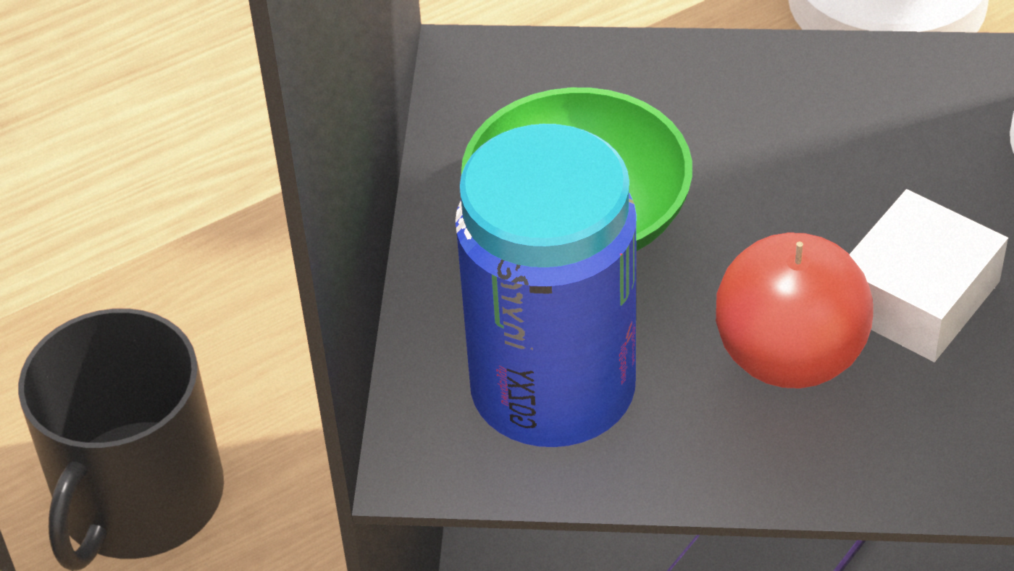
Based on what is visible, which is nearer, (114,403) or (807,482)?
(807,482)

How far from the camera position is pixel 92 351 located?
1161 mm

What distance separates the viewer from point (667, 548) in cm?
114.1

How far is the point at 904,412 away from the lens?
844mm

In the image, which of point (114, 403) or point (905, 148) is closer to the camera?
point (905, 148)

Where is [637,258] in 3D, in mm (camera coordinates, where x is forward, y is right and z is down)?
(903, 54, -11)

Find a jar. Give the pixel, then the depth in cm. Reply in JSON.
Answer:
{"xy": [548, 284], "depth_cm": 76.3}

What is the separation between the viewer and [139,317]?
1144mm

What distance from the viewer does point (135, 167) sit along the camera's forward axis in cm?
225.6

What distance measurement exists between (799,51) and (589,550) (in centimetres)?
30.6

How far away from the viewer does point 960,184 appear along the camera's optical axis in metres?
0.923

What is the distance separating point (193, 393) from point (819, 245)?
1.311 feet

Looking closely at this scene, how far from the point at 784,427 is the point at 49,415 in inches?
18.62

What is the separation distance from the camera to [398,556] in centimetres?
96.8

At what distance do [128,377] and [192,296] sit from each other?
107 millimetres

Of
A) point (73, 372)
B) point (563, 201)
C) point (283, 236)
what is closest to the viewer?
point (563, 201)

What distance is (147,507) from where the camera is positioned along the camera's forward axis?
1.128 m

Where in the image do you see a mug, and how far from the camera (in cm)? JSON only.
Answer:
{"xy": [114, 401], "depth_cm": 119.5}

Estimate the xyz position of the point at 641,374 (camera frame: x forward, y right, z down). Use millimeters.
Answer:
(862, 53, 35)
